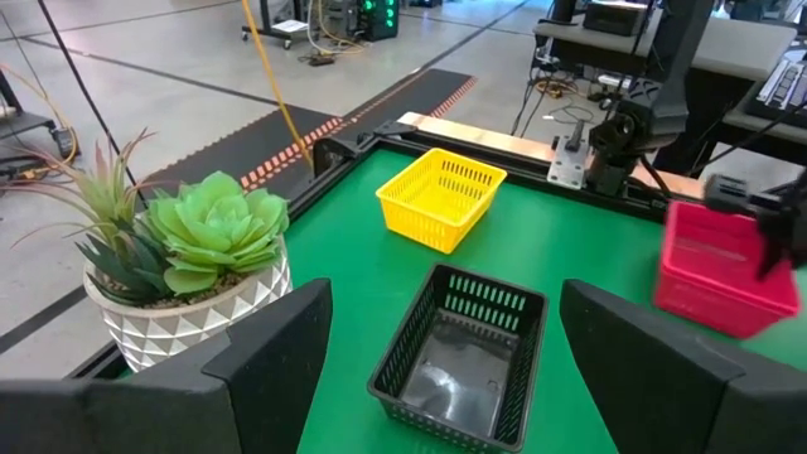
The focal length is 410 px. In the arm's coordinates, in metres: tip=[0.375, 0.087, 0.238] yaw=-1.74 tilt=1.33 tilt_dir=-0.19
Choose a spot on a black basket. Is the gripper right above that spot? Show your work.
Black basket: pixel (452, 382)
Spot straight below the gripper: below the image
Gap right in the image ≈ 0.045 m
Gap up in the image ≈ 0.141 m
Image right, in the arm's axes = (cos(yaw), sin(yaw)) = (cos(-1.74), sin(-1.74)) = (-0.168, -0.986)
Image up, in the arm's axes = (-sin(yaw), cos(yaw)) = (0.986, -0.168)
Move = gap right × image right + gap up × image up = 0.045 × (-0.168, -0.986) + 0.141 × (0.986, -0.168) = (0.131, -0.068) m
New position = tip + move = (0.375, 0.087) + (0.131, -0.068) = (0.506, 0.019) m
Length of the move = √(0.131² + (-0.068)²) = 0.148 m
Lined up (within 0.02 m)? 0.148 ≥ 0.02, so no
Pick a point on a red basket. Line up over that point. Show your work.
Red basket: pixel (710, 290)
Spot straight below the gripper: below the image
Gap right in the image ≈ 0.294 m
Gap up in the image ≈ 0.214 m
Image right, in the arm's axes = (cos(yaw), sin(yaw)) = (cos(-1.74), sin(-1.74)) = (-0.168, -0.986)
Image up, in the arm's axes = (-sin(yaw), cos(yaw)) = (0.986, -0.168)
Move = gap right × image right + gap up × image up = 0.294 × (-0.168, -0.986) + 0.214 × (0.986, -0.168) = (0.162, -0.326) m
New position = tip + move = (0.375, 0.087) + (0.162, -0.326) = (0.537, -0.239) m
Length of the move = √(0.162² + (-0.326)²) = 0.364 m
Lined up to begin with (within 0.02 m)? 0.364 ≥ 0.02, so no
